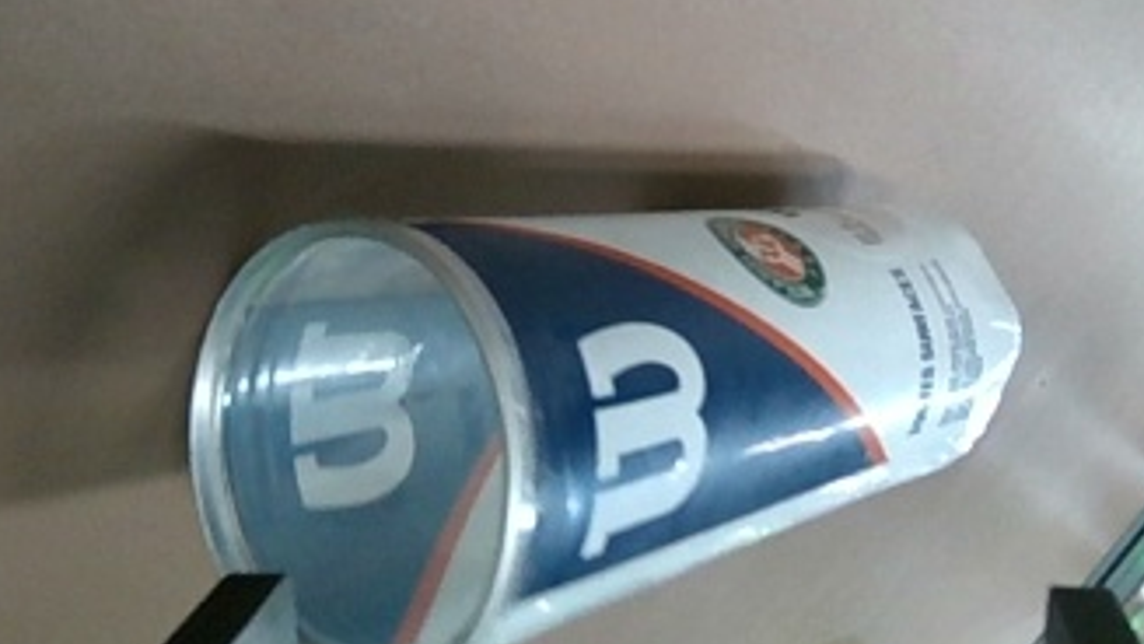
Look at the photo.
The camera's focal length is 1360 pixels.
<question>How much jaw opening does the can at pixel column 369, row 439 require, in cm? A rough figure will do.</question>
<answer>Approx. 7 cm.</answer>
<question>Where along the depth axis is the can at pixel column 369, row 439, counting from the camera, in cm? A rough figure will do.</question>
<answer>Approx. 25 cm.</answer>
